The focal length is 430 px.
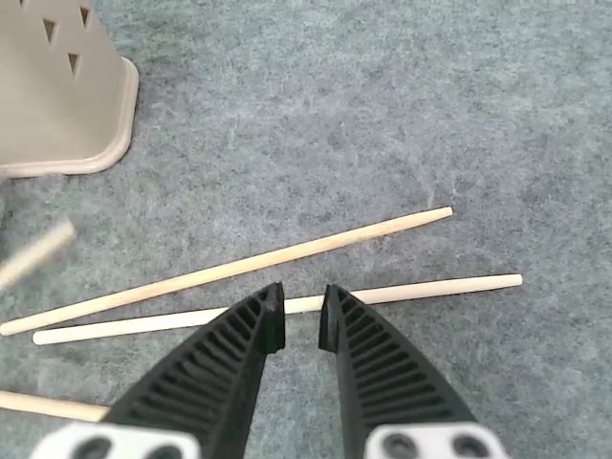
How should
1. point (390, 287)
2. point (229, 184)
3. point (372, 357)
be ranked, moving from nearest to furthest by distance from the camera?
point (372, 357) → point (390, 287) → point (229, 184)

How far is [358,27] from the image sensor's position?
23.4 centimetres

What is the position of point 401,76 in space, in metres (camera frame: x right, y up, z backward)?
(0.043, 0.078, -0.218)

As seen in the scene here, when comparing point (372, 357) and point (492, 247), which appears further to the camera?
point (492, 247)

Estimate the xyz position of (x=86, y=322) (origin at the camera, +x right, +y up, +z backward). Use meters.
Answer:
(-0.093, -0.037, -0.176)

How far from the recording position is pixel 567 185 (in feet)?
0.618

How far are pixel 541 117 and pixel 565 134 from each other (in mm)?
13

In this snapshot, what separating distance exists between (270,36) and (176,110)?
0.217 ft

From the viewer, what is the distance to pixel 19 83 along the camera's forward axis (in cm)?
15.4

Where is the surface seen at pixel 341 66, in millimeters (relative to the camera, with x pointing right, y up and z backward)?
(13, 85, -223)

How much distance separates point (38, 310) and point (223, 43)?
159 mm

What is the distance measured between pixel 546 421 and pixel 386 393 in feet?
0.321

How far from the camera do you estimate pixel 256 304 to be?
4.81 inches

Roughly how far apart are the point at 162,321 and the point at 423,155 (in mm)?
134

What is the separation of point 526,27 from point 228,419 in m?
0.240

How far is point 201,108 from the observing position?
21.8 cm

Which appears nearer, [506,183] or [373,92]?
[506,183]

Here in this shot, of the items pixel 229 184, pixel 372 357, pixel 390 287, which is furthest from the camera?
pixel 229 184

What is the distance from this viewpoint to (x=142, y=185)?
7.91 inches

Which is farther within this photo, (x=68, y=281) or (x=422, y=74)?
(x=422, y=74)

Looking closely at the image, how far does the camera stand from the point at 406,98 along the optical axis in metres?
0.212

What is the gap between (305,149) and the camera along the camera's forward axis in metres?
0.204

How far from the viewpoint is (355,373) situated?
0.312 ft
